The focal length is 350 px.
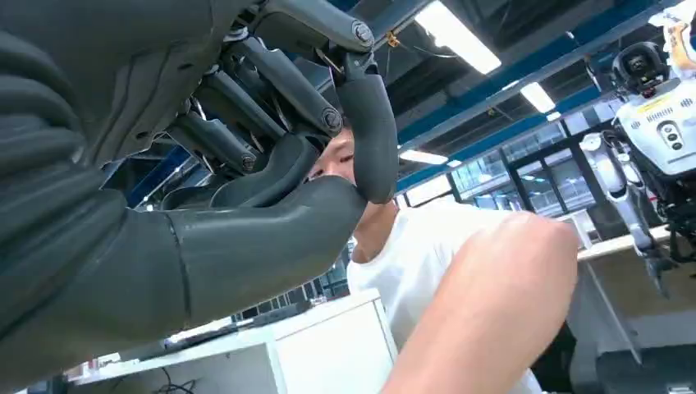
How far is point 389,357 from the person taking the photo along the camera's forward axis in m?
0.512

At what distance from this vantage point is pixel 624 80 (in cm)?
162.3

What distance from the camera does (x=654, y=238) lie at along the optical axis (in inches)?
60.85
